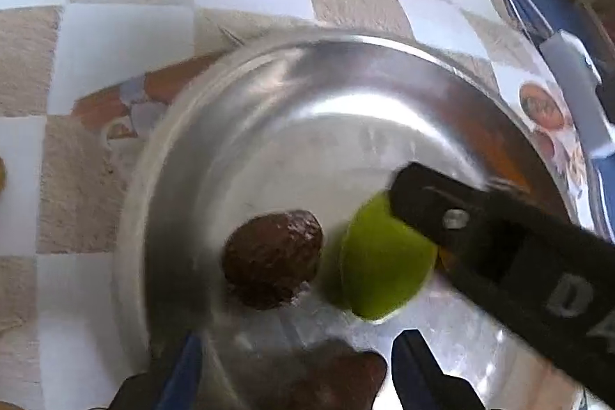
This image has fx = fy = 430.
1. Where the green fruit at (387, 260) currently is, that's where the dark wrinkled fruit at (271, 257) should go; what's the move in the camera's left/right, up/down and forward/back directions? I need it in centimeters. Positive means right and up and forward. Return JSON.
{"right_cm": 4.1, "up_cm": -0.2, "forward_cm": 1.2}
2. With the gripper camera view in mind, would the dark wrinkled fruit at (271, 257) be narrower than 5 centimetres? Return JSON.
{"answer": true}
